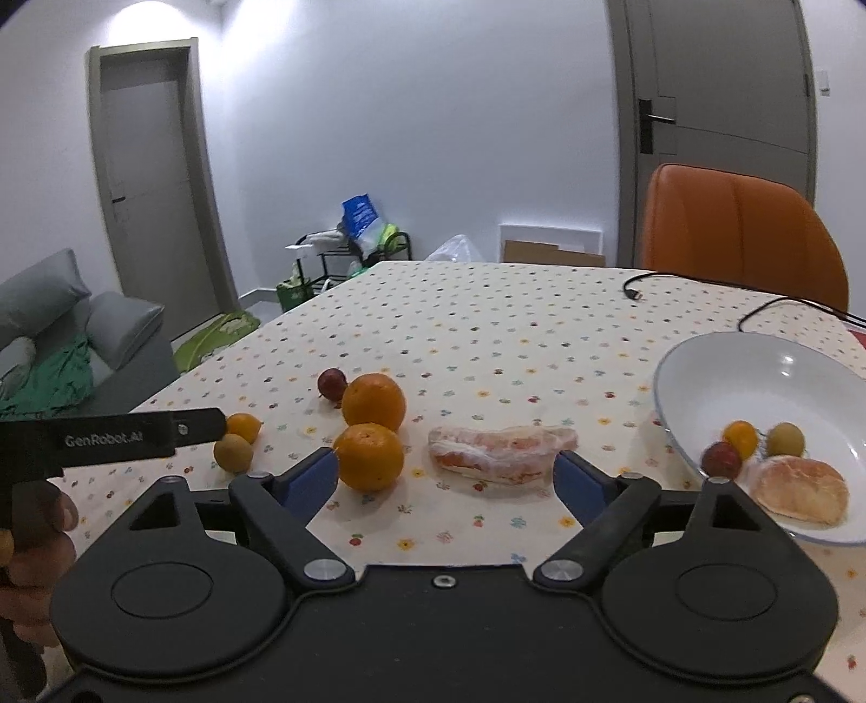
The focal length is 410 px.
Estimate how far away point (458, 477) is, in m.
0.221
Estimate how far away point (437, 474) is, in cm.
22.5
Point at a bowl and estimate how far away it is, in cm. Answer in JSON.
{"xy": [704, 368], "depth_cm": 24.4}
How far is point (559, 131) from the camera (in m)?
1.415
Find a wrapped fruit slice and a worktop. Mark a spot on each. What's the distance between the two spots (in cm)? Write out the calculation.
Wrapped fruit slice: pixel (501, 452), depth ~ 21.0 cm
Worktop: pixel (487, 325), depth ~ 39.0 cm
Difference across the image ~ 8.2 cm
Depth difference = 39.0 - 21.0 = 18.0 cm
Distance = sqrt(difference across the image**2 + depth difference**2) = sqrt(8.2**2 + 18.0**2) = 19.8 cm
